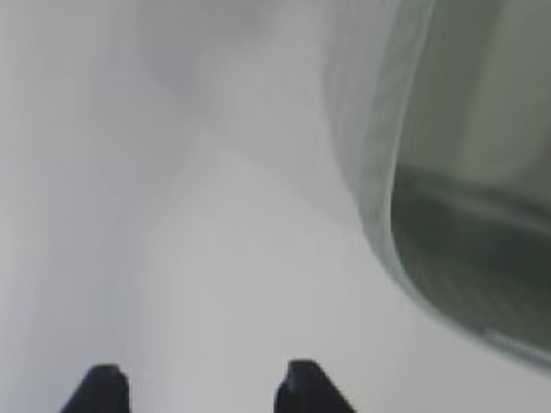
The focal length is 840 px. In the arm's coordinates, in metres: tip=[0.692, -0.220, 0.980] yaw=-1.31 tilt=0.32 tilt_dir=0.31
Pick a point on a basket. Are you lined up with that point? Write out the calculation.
Basket: pixel (458, 228)
Going straight down, the gripper lands at: (192, 225)
Error right in the picture ≈ 0.096 m
Error up in the picture ≈ -0.001 m
Picture right, in the arm's axes = (cos(yaw), sin(yaw)) = (cos(-1.31), sin(-1.31)) = (0.258, -0.966)
Picture up, in the arm's axes = (-sin(yaw), cos(yaw)) = (0.966, 0.258)
Move = error right × picture right + error up × picture up = 0.096 × (0.258, -0.966) + (-0.001) × (0.966, 0.258) = (0.024, -0.093) m
Goal = tip + move = (0.692, -0.220) + (0.024, -0.093) = (0.716, -0.313) m
Distance to move = √(0.024² + (-0.093)²) = 0.096 m
Lined up (within 0.02 m)? 0.096 ≥ 0.02, so no
